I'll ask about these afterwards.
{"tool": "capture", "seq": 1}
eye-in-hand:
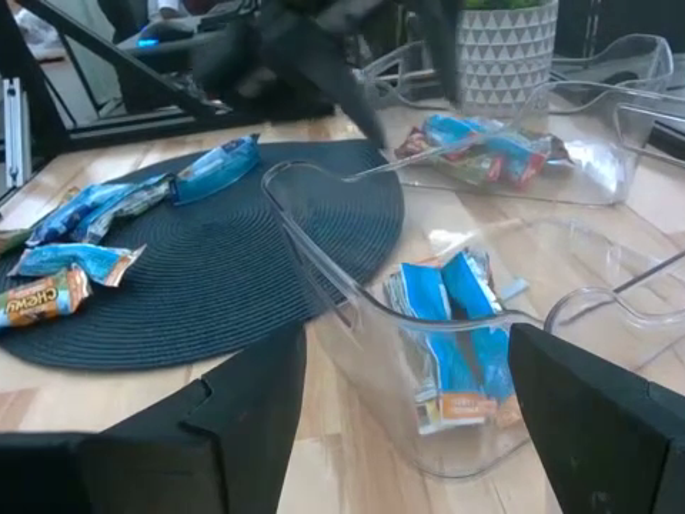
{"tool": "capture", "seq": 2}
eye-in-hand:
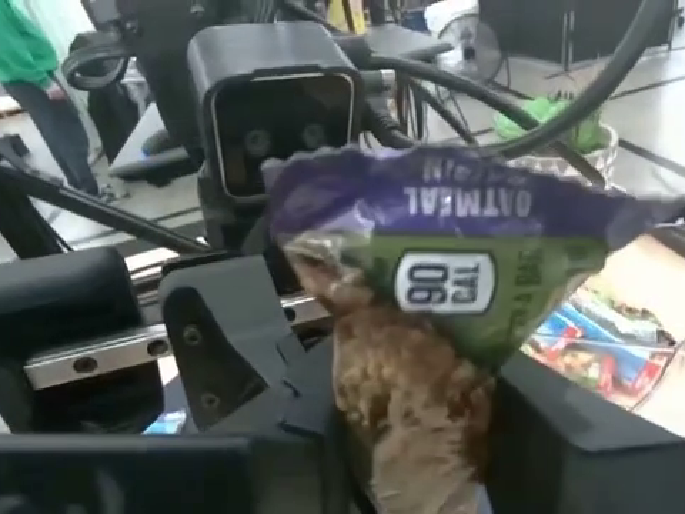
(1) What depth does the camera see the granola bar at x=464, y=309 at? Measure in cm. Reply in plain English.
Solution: The granola bar at x=464, y=309 is at a depth of 6.8 cm.
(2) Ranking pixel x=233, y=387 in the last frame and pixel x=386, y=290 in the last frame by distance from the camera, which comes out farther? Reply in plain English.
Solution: Between pixel x=233, y=387 in the last frame and pixel x=386, y=290 in the last frame, the object deeper in the scene is pixel x=233, y=387 in the last frame.
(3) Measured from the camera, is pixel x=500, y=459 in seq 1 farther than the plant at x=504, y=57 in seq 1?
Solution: No.
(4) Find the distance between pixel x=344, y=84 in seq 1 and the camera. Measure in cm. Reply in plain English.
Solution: Pixel x=344, y=84 in seq 1 lies at roughly 23.4 cm from the camera.
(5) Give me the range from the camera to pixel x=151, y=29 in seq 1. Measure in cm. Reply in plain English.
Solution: The distance from the camera to pixel x=151, y=29 in seq 1 is 109.7 cm.
